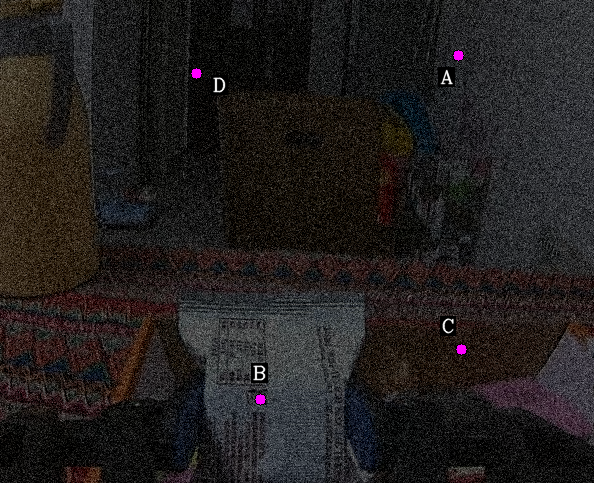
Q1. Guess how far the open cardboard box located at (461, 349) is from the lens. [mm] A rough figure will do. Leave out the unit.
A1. 328

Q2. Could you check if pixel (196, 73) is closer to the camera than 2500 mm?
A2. No.

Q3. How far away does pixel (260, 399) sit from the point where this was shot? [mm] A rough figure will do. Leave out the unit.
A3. 132

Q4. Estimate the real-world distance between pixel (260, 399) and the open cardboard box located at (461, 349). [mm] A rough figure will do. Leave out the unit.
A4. 239

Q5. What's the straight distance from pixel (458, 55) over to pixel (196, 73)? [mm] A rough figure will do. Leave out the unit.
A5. 2902

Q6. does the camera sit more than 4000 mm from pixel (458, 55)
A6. No.

